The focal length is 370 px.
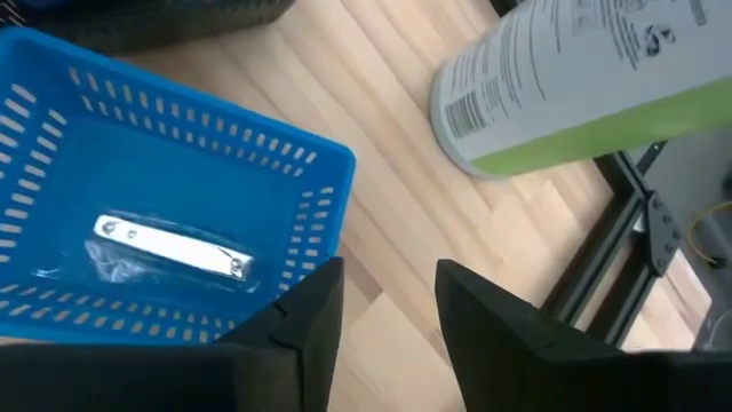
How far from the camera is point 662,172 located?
0.375 metres

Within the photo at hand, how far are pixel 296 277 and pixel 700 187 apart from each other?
45.5 cm

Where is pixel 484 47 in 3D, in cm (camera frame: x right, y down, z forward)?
(7.9, -10.4, 24.0)

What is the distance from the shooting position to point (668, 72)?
15.1 cm

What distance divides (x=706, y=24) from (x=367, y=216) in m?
0.188

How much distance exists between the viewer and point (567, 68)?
18.2 centimetres

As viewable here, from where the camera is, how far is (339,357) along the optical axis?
23.9 centimetres

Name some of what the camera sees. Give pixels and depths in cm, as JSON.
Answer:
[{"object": "wrapped metal clipper", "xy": [172, 248], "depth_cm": 19.7}]

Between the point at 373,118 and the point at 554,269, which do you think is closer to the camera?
the point at 373,118

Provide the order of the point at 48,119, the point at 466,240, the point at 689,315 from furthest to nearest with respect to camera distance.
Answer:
1. the point at 689,315
2. the point at 466,240
3. the point at 48,119

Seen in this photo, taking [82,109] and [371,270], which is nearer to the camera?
[82,109]

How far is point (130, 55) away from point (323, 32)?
0.122m

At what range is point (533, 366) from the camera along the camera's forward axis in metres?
0.058

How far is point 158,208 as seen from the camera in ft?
0.669

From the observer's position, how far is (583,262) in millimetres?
322

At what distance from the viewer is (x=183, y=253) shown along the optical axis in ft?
0.649

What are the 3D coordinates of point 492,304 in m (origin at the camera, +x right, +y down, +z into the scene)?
(0.026, 0.019, 0.074)

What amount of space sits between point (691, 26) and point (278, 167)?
196mm
